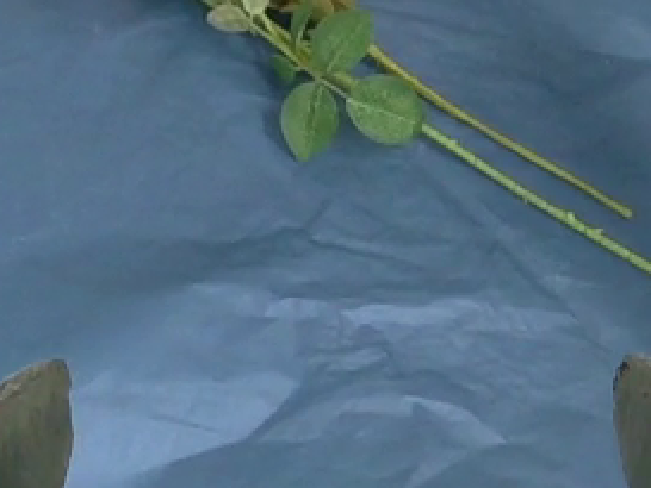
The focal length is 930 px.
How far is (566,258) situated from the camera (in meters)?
0.51

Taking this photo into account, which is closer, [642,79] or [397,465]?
[397,465]

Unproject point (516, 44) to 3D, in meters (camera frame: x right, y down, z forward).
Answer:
(0.122, -0.127, 0.593)

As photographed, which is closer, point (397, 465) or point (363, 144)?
point (397, 465)

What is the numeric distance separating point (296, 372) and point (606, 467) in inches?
6.23

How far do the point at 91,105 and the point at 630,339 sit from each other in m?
0.32

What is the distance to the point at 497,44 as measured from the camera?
23.21 inches

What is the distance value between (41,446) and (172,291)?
324 mm

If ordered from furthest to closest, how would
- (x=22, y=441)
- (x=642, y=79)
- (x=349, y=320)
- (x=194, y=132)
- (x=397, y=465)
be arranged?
(x=642, y=79) > (x=194, y=132) > (x=349, y=320) > (x=397, y=465) > (x=22, y=441)

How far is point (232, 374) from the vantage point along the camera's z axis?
1.443ft

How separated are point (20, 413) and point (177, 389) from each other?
30.8cm

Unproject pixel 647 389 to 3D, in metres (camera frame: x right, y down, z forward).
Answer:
(0.047, 0.021, 0.134)

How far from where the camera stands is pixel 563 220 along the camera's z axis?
52.4 cm

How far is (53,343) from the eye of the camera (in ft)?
1.42

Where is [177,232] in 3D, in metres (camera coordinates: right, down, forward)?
(-0.075, -0.006, 0.479)

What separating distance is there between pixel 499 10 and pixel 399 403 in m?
0.29

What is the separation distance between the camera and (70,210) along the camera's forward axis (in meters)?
0.47

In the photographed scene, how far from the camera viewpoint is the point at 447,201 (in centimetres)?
52.0

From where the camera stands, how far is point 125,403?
424mm

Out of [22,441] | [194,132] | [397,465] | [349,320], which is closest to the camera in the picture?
[22,441]

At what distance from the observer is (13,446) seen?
0.12 metres

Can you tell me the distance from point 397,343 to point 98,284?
0.15 metres
